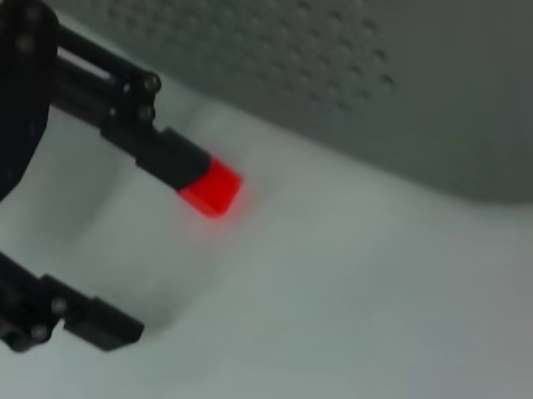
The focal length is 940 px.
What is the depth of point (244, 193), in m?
0.320
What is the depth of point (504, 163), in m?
0.249
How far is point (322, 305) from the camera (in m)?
0.289
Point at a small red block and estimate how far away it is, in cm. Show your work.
Position in the image: (213, 190)
Opposite edges: (196, 210), (230, 170)
Size in pixels = √((230 − 196)² + (210 − 170)²) = 52 px
Physical size ≈ 1.8 cm
Distance = focal length × physical size ÷ size in pixels = 940 × 1.8 ÷ 52 = 32.5 cm
